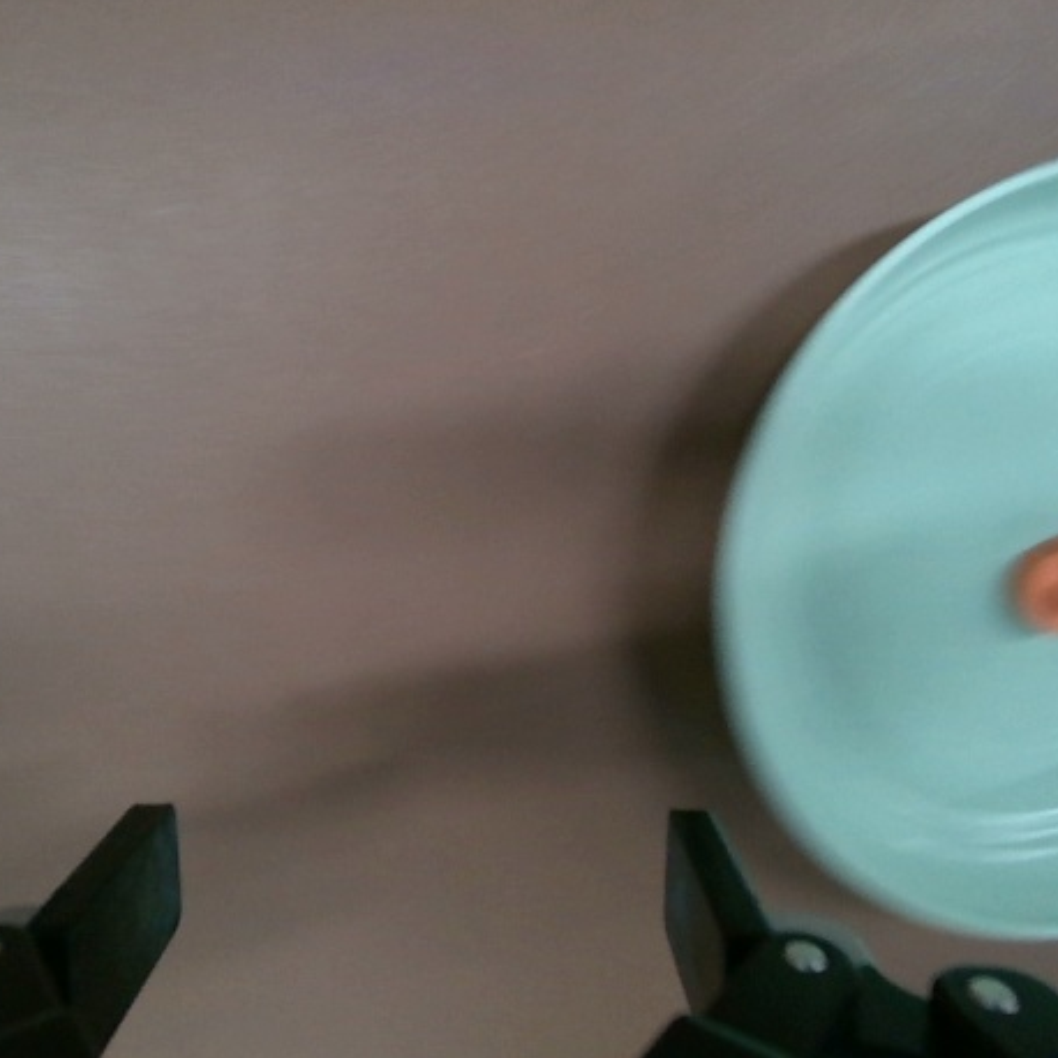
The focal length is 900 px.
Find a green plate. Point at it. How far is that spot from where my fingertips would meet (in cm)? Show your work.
Where the fingertips would meet: pixel (429, 835), depth ≈ 16.4 cm
Green plate: pixel (902, 414), depth ≈ 22.7 cm
Forward = object depth − fingertip depth = 22.7 − 16.4 = 6.3 cm
Right of the fingertips ≈ 11.6 cm
Down from the fingertips ≈ -8.4 cm
Total distance = √(forward² + right² + down²) = √(6.3² + 11.6² + (-8.4)²) = 15.6 cm
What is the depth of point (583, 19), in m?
0.209
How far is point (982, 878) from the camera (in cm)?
24.2
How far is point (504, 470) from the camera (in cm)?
22.6
